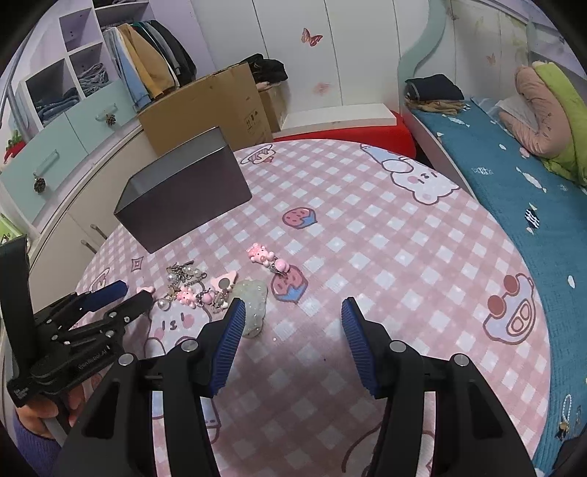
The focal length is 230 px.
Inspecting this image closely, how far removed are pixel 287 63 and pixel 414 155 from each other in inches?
36.72

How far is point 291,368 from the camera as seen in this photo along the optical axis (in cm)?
12.6

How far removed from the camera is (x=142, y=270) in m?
0.216

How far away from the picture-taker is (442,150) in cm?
73.5

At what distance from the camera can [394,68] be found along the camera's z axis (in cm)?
96.3

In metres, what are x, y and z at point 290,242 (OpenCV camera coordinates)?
(-0.004, -0.003, 0.190)

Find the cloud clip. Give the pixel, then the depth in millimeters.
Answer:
[253,305], 155 millimeters

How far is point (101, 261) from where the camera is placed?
25.8cm

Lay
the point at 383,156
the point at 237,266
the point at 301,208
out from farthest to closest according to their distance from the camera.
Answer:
1. the point at 383,156
2. the point at 301,208
3. the point at 237,266

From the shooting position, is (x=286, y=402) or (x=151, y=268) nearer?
(x=286, y=402)

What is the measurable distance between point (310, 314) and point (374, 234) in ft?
0.267

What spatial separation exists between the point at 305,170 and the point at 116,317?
0.795 feet

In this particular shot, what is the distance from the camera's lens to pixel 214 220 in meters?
0.235

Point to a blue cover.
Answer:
(514, 206)

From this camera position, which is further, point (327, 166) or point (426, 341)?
point (327, 166)

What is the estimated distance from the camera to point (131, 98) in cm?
69.6

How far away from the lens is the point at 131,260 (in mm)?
234

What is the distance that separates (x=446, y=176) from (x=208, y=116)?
3.145ft

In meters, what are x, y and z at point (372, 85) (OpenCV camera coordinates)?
(0.486, -0.996, 1.092)
